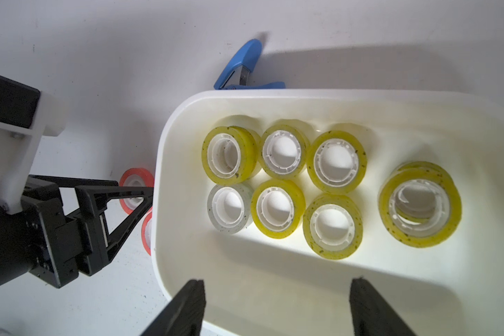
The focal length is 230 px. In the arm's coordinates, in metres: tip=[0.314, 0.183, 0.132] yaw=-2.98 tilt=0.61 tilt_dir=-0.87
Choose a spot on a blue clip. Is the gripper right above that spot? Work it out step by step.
Blue clip: pixel (240, 67)
Where the gripper would land: (320, 227)
Offset right in the image ≈ -0.071 m
Offset up in the image ≈ 0.136 m
Image right, in the arm's axes = (cos(yaw), sin(yaw)) = (cos(-2.98), sin(-2.98)) = (-0.987, -0.161)
Image up, in the arm's axes = (-sin(yaw), cos(yaw)) = (0.161, -0.987)
Move = offset right * image right + offset up * image up = -0.071 * (-0.987, -0.161) + 0.136 * (0.161, -0.987) = (0.092, -0.123) m
Target = tip + move = (0.314, 0.183) + (0.092, -0.123) = (0.406, 0.060) m
Length of the move = sqrt(0.092^2 + (-0.123)^2) = 0.154 m
Lined up (within 0.02 m)? 0.154 >= 0.02, so no
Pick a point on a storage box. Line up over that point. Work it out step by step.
Storage box: pixel (171, 125)
Where the gripper would land: (320, 227)
Offset right in the image ≈ -0.111 m
Offset up in the image ≈ 0.080 m
Image right, in the arm's axes = (cos(yaw), sin(yaw)) = (cos(-2.98), sin(-2.98)) = (-0.987, -0.161)
Image up, in the arm's axes = (-sin(yaw), cos(yaw)) = (0.161, -0.987)
Move = offset right * image right + offset up * image up = -0.111 * (-0.987, -0.161) + 0.080 * (0.161, -0.987) = (0.122, -0.061) m
Target = tip + move = (0.314, 0.183) + (0.122, -0.061) = (0.436, 0.122) m
Length of the move = sqrt(0.122^2 + (-0.061)^2) = 0.136 m
Lined up before moving (within 0.02 m)? 0.136 >= 0.02, so no
